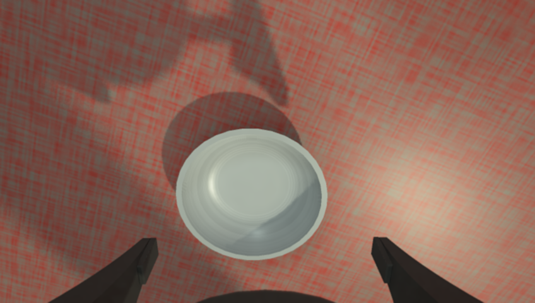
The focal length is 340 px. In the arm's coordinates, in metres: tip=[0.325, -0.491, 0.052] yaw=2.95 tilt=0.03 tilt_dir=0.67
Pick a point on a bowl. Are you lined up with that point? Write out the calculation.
Bowl: at (251, 194)
Going straight down, the gripper lands at: (267, 173)
Error right in the image: about -0.010 m
Error up in the image: about -0.013 m
Image right, in the arm's axes = (cos(yaw), sin(yaw)) = (cos(2.95), sin(2.95)) = (-0.982, 0.190)
Image up, in the arm's axes = (-sin(yaw), cos(yaw)) = (-0.190, -0.982)
Move = error right * image right + error up * image up = -0.010 * (-0.982, 0.190) + (-0.013) * (-0.190, -0.982) = (0.012, 0.011) m
New position = tip + move = (0.325, -0.491) + (0.012, 0.011) = (0.337, -0.480) m
Length of the move = sqrt(0.012^2 + 0.011^2) = 0.016 m
Lined up (within 0.02 m)? 0.016 < 0.02, so yes
